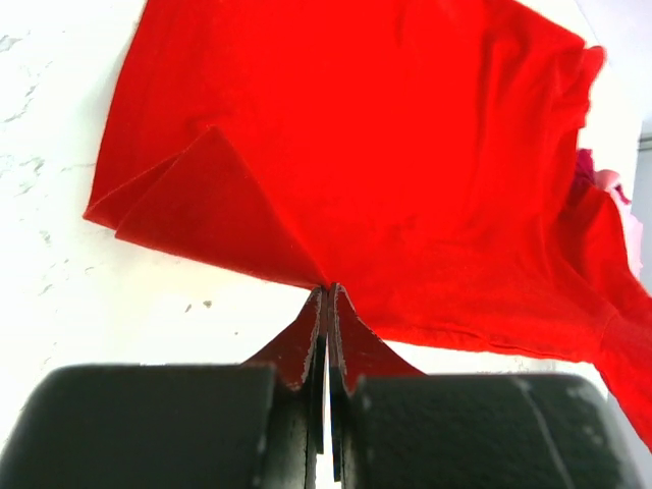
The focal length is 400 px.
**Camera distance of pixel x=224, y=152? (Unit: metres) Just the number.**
0.211

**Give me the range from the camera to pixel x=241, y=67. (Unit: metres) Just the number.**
0.245

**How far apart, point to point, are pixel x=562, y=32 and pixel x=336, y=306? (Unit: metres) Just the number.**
0.466

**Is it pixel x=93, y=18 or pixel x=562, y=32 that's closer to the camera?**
pixel x=93, y=18

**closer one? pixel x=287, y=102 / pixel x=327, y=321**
pixel x=327, y=321

